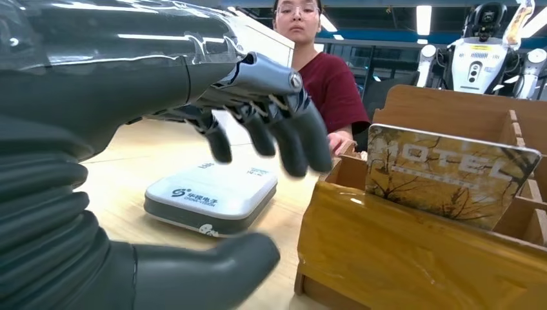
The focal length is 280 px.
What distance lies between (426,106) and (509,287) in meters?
0.17

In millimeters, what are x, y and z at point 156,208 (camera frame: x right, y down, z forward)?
(-86, 37, 201)

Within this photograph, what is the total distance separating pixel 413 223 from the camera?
0.397 feet

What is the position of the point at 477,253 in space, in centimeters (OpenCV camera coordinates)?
(8.1, 3.9, 11.1)

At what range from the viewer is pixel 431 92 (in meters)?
0.24

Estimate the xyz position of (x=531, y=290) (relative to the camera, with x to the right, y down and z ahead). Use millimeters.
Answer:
(96, 50, 103)

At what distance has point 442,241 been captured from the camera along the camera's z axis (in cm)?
11.6

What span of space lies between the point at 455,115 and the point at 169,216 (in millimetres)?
244

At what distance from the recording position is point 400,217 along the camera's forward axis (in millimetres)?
124

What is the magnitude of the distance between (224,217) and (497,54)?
7.012ft

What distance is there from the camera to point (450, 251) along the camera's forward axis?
11.5 centimetres

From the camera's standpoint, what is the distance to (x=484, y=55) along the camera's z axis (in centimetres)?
169.6

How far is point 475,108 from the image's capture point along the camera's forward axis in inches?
8.92

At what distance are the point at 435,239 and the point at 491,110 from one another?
16.6 cm

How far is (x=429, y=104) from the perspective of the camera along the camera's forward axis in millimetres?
242

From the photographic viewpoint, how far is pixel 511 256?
106 millimetres

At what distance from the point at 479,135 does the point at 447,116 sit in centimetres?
2.9
